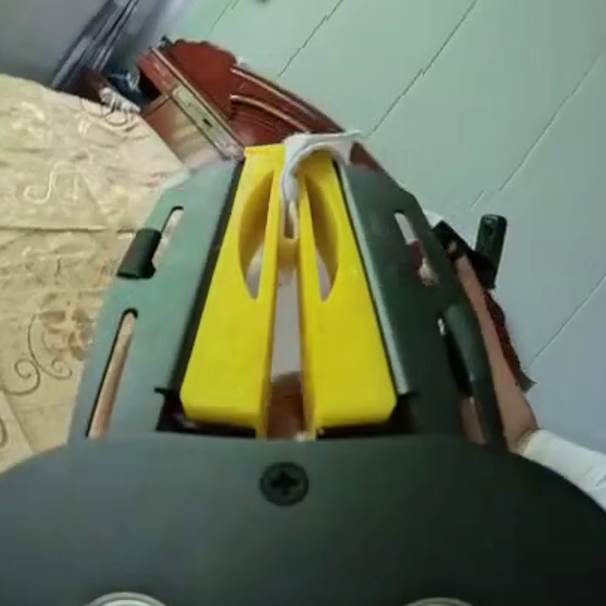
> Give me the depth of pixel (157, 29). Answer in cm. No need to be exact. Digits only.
269
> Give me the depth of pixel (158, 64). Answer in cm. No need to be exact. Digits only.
252
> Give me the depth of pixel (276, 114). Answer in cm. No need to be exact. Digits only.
234
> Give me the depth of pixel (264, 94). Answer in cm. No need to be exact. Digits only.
238
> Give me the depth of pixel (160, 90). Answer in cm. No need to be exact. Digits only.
247
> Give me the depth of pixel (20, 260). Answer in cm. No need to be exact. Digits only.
111
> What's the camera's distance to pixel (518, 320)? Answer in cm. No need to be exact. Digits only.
205
